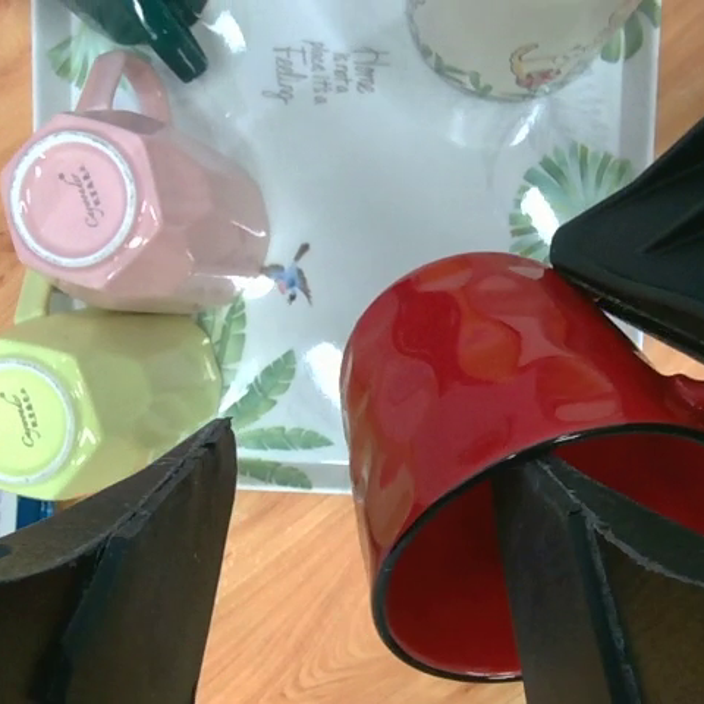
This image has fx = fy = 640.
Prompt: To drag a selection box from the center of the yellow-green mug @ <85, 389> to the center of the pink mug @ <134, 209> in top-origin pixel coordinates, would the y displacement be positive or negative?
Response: negative

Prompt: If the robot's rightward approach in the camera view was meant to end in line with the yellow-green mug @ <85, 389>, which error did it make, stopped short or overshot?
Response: overshot

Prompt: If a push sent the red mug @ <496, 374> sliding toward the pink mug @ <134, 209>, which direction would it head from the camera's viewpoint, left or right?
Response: left

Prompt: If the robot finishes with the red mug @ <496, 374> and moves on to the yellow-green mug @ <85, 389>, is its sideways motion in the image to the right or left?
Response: left

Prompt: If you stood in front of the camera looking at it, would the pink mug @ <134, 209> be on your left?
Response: no

